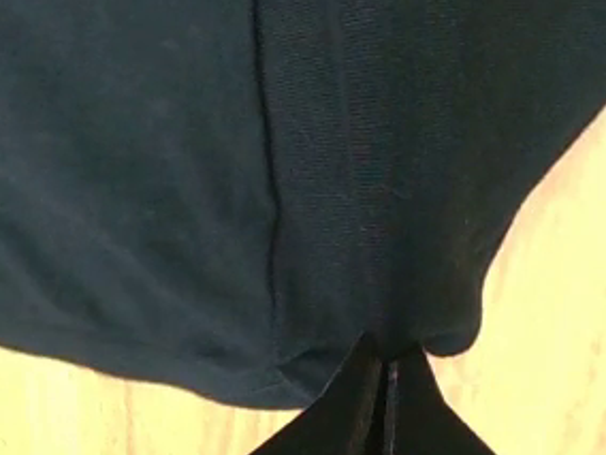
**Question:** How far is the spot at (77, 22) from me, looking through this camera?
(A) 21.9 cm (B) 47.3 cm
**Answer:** (A) 21.9 cm

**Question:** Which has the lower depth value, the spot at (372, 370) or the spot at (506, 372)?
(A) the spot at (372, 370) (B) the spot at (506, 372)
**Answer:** (A) the spot at (372, 370)

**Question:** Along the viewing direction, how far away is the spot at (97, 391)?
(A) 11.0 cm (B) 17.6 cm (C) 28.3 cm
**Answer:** (C) 28.3 cm

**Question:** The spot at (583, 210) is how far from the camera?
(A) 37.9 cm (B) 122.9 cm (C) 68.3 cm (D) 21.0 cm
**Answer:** (D) 21.0 cm

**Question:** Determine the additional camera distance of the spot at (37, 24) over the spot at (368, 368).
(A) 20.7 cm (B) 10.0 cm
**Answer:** (B) 10.0 cm

